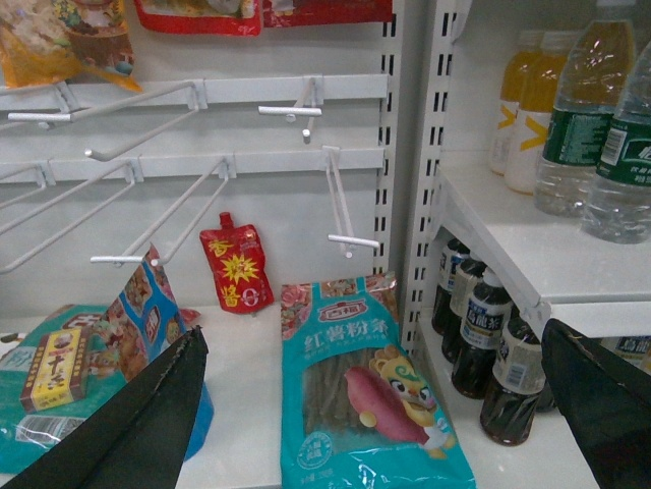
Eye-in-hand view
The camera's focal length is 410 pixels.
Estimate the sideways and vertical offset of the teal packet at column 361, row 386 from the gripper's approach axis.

Right 0.026 metres; down 0.324 metres

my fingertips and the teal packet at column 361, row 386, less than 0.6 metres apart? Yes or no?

Yes

